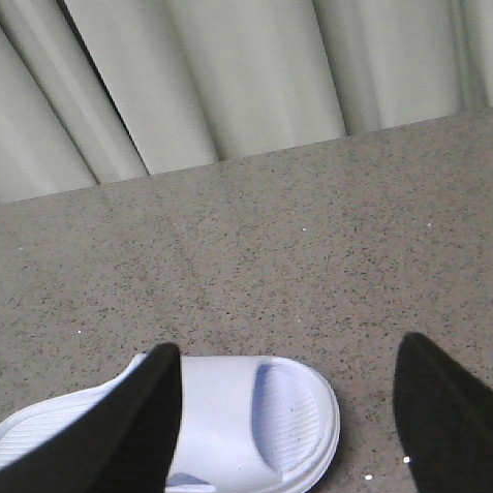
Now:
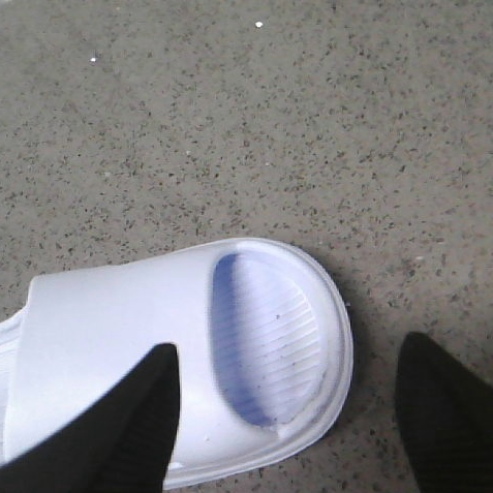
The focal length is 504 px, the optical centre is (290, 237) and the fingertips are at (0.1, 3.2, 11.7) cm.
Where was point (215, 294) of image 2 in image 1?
[256, 385]
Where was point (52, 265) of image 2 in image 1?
[127, 360]
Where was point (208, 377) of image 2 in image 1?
[246, 429]
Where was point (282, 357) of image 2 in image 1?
[291, 435]
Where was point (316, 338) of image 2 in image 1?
[316, 422]
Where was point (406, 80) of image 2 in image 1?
[395, 281]
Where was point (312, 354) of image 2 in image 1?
[312, 433]
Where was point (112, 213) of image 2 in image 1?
[180, 332]
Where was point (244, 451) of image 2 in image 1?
[260, 485]
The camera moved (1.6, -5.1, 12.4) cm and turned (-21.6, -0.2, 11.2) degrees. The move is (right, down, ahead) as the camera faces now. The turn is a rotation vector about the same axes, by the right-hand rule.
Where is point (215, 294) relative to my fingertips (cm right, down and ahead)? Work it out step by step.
Match in image 1: (256, 385)
Lens distortion: small
Without the rotation = (256, 385) rotated by (21.6, 0.2, -11.2) degrees = (269, 195)
Parallax in y = 195 − 294 = -99 px
Pixels from centre = 195 − 237 = -42 px
Depth = (focal length × move down − pixels from centre × move ahead) ÷ parallax = (504 × (-5.1) − (-42) × 12.4) ÷ (-99) = (-2570.4 − (-520.8)) ÷ (-99) = -2049.6 ÷ (-99) = 20.7 cm
Right of the camera = (x − centre x) × depth ÷ focal length = (215 − 290) × 20.7 ÷ 504 = -3.1 cm
Down from the camera = (y − centre y) × depth ÷ focal length = (294 − 237) × 20.7 ÷ 504 = 2.3 cm
Offset = (right, down, depth) − fingertips = (-3.1, 2.3, 20.7) − (0.1, 3.2, 11.7) = (-3.2, -0.9, 9.0) cm
If I closed now, would that point be between the fingertips? no
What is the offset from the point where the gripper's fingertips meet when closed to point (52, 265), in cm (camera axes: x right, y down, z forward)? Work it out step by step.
Match in image 1: (127, 360)
Lens distortion: small
Without the rotation = (127, 360) rotated by (21.6, 0.2, -11.2) degrees = (142, 197)
Parallax in x = 142 − 52 = 90 px
Pixels from centre = 142 − 290 = -148 px
Depth = (focal length × move right − pixels from centre × move ahead) ÷ parallax = (504 × 1.6 − (-148) × 12.4) ÷ 90 = (806.4 − (-1835.2)) ÷ 90 = 2641.6 ÷ 90 = 29.4 cm
Right of the camera ≈ -13.7 cm
Down from the camera ≈ 1.6 cm
Offset = (right, down, depth) − fingertips = (-13.7, 1.6, 29.4) − (0.1, 3.2, 11.7) = (-13.8, -1.6, 17.7) cm
If I closed now, would that point be between the fingertips? no
